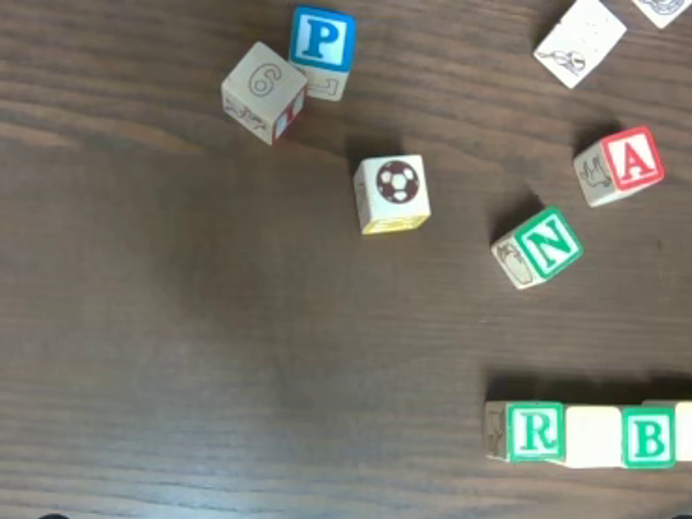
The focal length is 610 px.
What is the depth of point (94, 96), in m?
0.305
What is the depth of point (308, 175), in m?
0.320
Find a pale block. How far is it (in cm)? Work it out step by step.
Position in the image: (389, 177)
Endpoints: (387, 158), (396, 228)
Span in pixels = √((396 - 387)² + (228 - 158)²) = 71 px
True span ≈ 3.4 cm
Distance from the camera = focal length · true span / span in pixels = 610 · 3.4 / 71 = 29.2 cm
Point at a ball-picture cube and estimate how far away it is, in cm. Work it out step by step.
Position in the image: (539, 250)
Endpoints: (504, 272), (570, 229)
Span in pixels = √((570 - 504)² + (272 - 229)²) = 79 px
True span ≈ 3.9 cm
Distance from the camera = focal length · true span / span in pixels = 610 · 3.9 / 79 = 30.1 cm
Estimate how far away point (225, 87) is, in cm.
28.7
